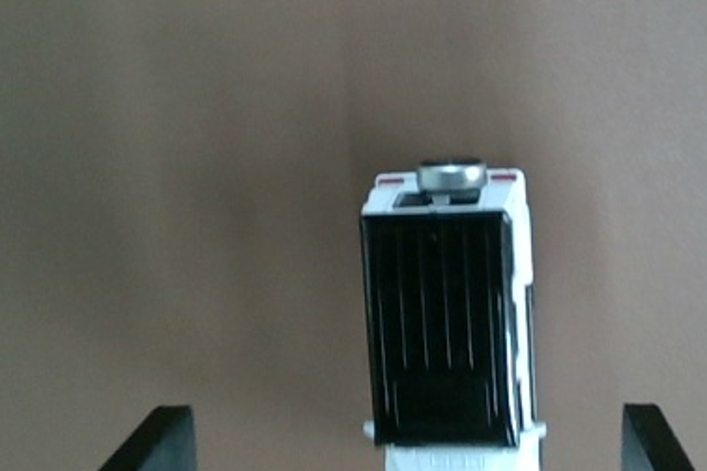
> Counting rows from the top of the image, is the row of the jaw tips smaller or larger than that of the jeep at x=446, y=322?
larger
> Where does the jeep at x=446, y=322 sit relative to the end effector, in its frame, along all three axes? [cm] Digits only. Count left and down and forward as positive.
-0.8, -0.9, 3.9
